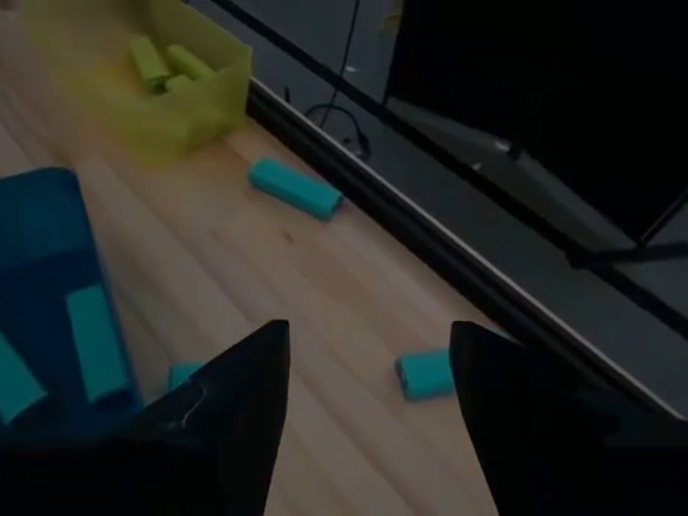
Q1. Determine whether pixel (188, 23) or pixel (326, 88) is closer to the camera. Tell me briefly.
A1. It looks like pixel (188, 23) is nearer.

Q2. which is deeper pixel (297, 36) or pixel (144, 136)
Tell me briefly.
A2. Pixel (297, 36) is farther.

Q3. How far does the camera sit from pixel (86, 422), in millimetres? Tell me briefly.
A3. Looks like 251mm.

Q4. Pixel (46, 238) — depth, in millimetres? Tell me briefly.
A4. 304mm from the camera.

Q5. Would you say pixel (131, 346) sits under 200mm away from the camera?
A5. no

